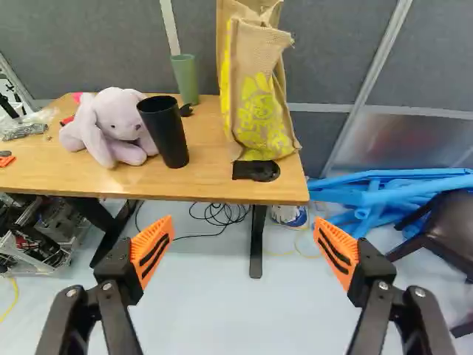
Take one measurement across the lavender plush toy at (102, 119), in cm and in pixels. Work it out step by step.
Actual size ~ 17.1 cm
Edge pixels: (97, 94), (113, 166)
Size in pixels = sqrt((113 - 97)**2 + (166 - 94)**2) = 74 px
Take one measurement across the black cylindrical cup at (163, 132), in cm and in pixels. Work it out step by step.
Actual size ~ 7.5 cm
Edge pixels: (152, 138), (182, 123)
Size in pixels = sqrt((182 - 152)**2 + (138 - 123)**2) = 34 px
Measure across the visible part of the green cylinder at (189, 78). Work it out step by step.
Actual size ~ 7.5 cm
Edge pixels: (177, 80), (197, 78)
Size in pixels = sqrt((197 - 177)**2 + (80 - 78)**2) = 20 px
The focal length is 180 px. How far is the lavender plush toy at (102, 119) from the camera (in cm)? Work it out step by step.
Distance from the camera = focal length * actual size / size in pixels = 180 * 17.1 / 74 = 41.6 cm
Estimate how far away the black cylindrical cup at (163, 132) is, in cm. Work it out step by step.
Distance from the camera = focal length * actual size / size in pixels = 180 * 7.5 / 34 = 39.7 cm
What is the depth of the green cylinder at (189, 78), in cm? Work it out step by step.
Distance from the camera = focal length * actual size / size in pixels = 180 * 7.5 / 20 = 67.5 cm
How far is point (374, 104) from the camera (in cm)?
86.7
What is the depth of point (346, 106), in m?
0.88
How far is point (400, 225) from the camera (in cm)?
110.0
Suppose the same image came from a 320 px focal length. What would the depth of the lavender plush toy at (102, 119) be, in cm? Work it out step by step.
Distance from the camera = focal length * actual size / size in pixels = 320 * 17.1 / 74 = 73.9 cm
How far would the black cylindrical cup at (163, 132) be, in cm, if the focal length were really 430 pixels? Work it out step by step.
Distance from the camera = focal length * actual size / size in pixels = 430 * 7.5 / 34 = 94.9 cm
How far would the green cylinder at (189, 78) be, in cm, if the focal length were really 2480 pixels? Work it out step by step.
Distance from the camera = focal length * actual size / size in pixels = 2480 * 7.5 / 20 = 930.0 cm
